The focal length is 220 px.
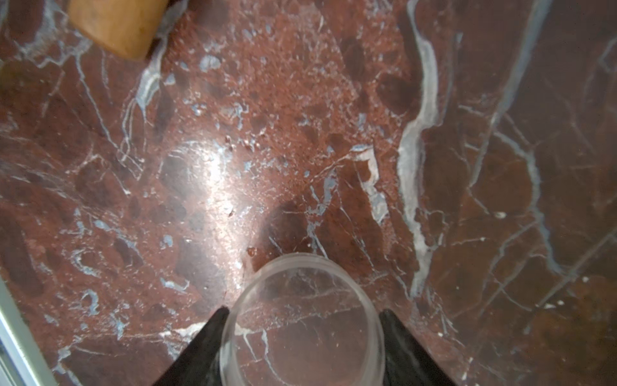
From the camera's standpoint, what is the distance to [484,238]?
0.348ft

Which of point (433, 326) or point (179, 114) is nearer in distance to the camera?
point (179, 114)

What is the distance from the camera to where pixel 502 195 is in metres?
0.10

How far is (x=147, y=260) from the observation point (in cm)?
11.7

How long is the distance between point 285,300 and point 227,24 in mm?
125

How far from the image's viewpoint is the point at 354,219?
0.11 m

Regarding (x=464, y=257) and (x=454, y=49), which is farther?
(x=464, y=257)

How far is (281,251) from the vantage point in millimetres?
112

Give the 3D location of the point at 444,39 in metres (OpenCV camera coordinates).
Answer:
(0.057, -0.058, 0.086)

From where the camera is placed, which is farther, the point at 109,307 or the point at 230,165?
the point at 109,307

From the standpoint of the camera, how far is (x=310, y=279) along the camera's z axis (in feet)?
0.38

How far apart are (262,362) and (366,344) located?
6.3 centimetres

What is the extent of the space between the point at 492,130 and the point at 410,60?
0.152 ft

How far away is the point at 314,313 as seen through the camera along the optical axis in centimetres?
12.0

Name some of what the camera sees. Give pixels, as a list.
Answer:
- clear round lid [307,320]

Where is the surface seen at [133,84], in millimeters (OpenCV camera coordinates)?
(-74, -45, 95)

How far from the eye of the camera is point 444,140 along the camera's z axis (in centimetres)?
9.6

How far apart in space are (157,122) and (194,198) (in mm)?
36
